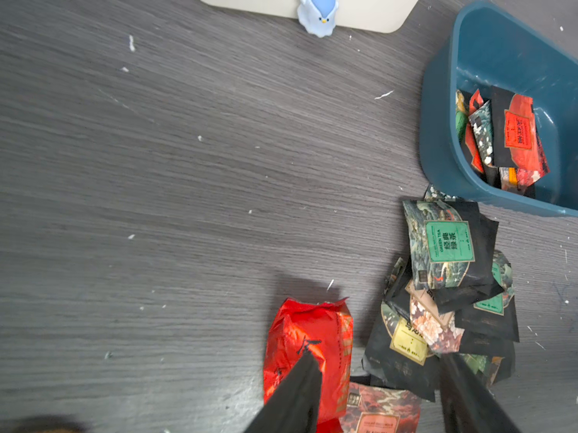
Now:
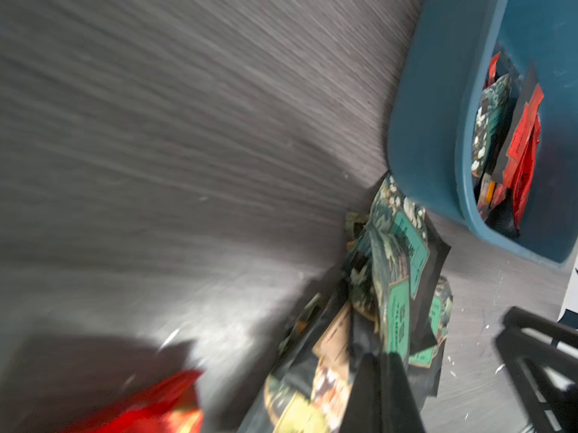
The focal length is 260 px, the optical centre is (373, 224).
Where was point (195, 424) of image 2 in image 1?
[350, 320]
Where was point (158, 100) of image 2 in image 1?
[314, 172]
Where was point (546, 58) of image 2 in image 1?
[526, 75]
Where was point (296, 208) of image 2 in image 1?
[377, 210]
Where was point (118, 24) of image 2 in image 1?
[299, 148]
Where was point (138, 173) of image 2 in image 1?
[310, 203]
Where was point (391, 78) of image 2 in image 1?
[414, 128]
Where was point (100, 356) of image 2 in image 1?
[305, 289]
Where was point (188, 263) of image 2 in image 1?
[332, 243]
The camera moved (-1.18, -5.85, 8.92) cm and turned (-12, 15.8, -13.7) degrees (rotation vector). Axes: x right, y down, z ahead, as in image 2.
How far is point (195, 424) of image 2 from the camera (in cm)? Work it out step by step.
Same point in image 1: (350, 320)
Lens distortion: small, but non-square pixels can throw off triangulation
Estimated depth ≈ 10.1 cm
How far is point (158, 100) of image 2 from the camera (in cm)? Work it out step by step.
Same point in image 1: (314, 172)
Lens distortion: small, but non-square pixels can throw off triangulation
Estimated depth ≈ 9.1 cm
